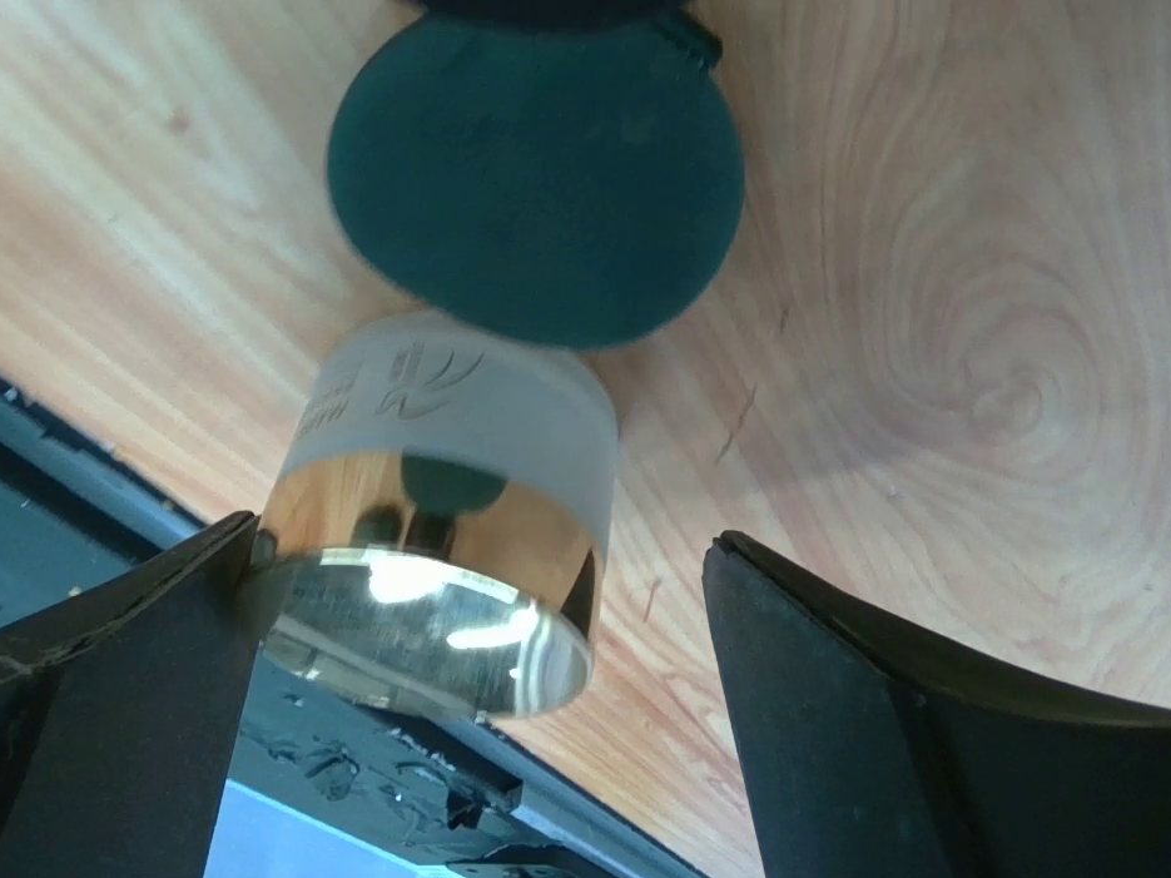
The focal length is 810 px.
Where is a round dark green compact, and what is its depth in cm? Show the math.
Location: (532, 167)
Endpoints: (330, 183), (743, 181)
Span in pixels = √((743 − 330)² + (183 − 181)²) = 413 px
Real span ≈ 5.1 cm
Depth = focal length × real span / span in pixels = 810 × 5.1 / 413 = 10.0 cm
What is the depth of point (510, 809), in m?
0.342
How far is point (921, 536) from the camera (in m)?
0.157
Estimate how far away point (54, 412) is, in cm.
17.7
